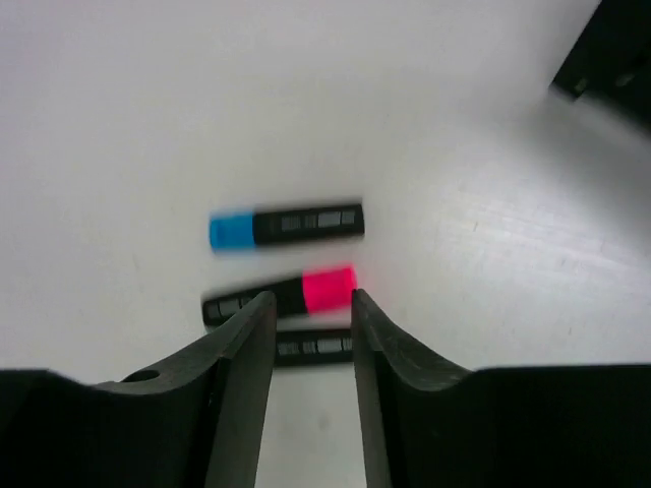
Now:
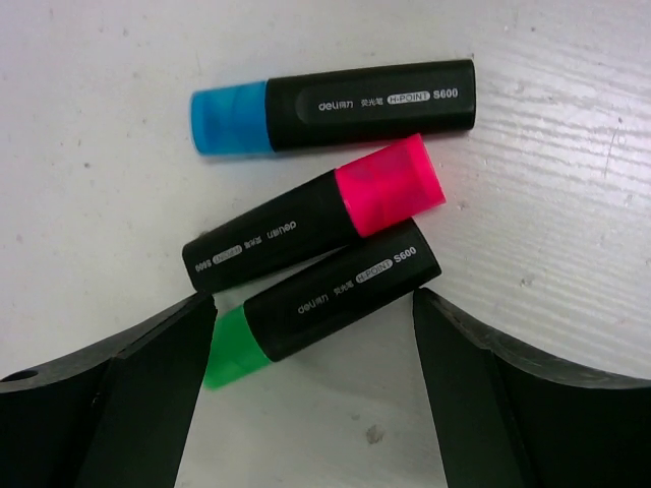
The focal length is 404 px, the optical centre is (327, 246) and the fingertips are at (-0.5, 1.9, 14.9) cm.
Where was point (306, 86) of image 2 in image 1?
[275, 216]
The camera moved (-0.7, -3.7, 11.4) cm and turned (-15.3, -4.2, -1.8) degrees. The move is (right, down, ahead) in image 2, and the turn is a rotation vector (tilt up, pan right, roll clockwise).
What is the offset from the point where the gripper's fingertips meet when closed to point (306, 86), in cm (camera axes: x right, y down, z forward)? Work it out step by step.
Match in image 1: (275, 216)
Lens distortion: small, but the point shifts too little to triangulate reliably
Estimated depth ≈ 14.1 cm
Right of the camera = (x − centre x) × depth ÷ focal length = (306 − 327) × 14.1 ÷ 404 = -0.7 cm
Down from the camera = (y − centre y) × depth ÷ focal length = (86 − 246) × 14.1 ÷ 404 = -5.6 cm
From the fingertips = (right, down, depth) − fingertips = (-0.7, -5.6, 14.1) − (-0.5, 1.9, 14.9) = (-0.2, -7.5, -0.8) cm
Would the fingertips close on that exact spot? no
